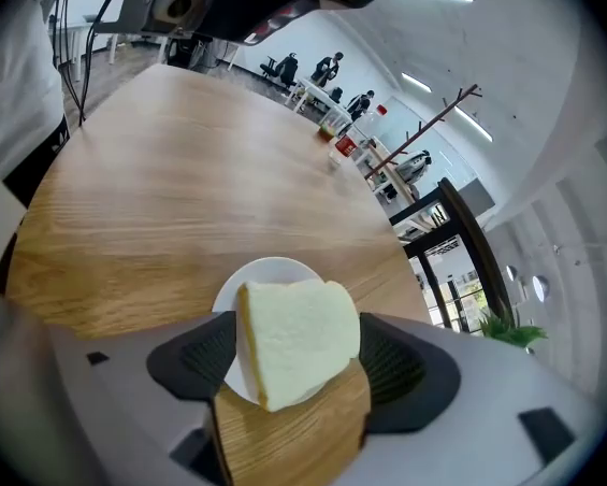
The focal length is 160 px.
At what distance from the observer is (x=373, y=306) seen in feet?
0.916

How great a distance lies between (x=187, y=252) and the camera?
13.9cm

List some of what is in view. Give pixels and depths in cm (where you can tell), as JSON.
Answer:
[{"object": "plate", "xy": [268, 270], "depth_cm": 17.9}, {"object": "bread", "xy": [299, 332]}]

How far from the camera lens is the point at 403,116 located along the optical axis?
3946 mm

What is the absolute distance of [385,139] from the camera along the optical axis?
457.2cm

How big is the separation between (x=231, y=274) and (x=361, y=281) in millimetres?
228

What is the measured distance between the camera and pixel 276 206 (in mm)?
246

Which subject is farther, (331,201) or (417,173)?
(417,173)

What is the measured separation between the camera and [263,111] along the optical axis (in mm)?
399

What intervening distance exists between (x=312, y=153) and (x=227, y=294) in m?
0.433

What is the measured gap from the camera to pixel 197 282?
13.4 centimetres

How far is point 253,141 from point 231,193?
0.166m

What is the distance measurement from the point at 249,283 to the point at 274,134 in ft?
1.219

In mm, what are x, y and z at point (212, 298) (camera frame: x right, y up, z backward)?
(-86, -53, -137)

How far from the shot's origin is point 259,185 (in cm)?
24.4

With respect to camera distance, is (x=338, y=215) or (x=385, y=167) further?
(x=385, y=167)

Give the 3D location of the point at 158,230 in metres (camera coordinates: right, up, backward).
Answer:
(-0.145, 0.011, -0.128)

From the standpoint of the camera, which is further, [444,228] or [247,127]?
[444,228]
